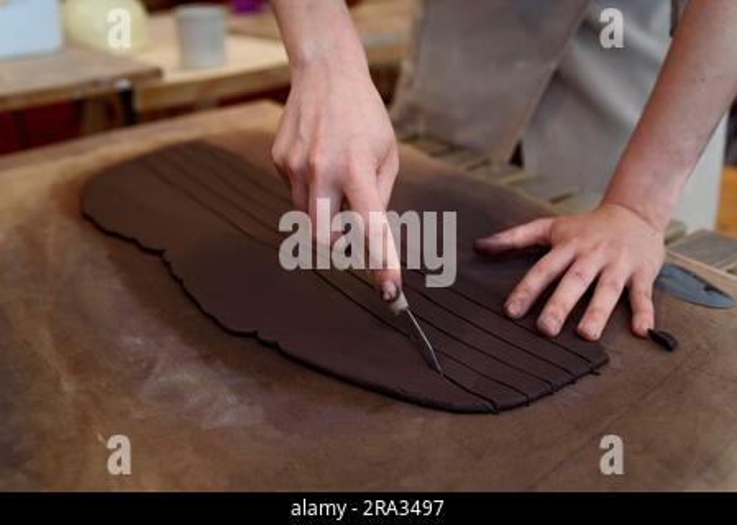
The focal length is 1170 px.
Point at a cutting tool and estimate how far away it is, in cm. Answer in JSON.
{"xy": [416, 332], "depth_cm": 79.9}
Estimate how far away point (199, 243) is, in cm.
93.7
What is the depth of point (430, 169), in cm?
108.6
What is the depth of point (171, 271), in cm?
90.8
